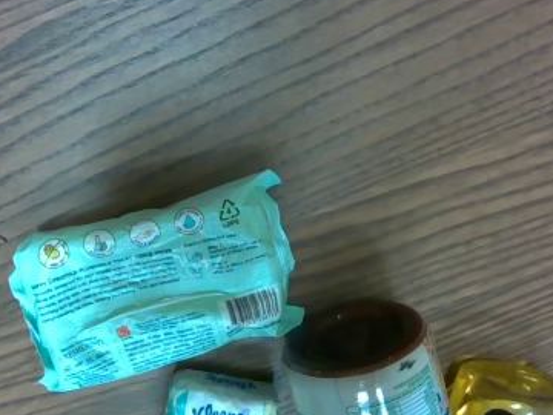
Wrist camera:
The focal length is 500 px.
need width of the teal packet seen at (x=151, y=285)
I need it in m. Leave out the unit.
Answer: 0.070
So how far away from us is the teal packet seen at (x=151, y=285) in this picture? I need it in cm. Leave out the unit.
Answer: 21.6
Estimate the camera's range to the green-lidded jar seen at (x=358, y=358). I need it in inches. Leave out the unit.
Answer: 7.9
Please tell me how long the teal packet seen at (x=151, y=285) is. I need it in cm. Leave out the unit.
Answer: 12.0
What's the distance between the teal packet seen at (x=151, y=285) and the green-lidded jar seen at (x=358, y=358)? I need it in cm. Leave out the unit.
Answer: 9.2
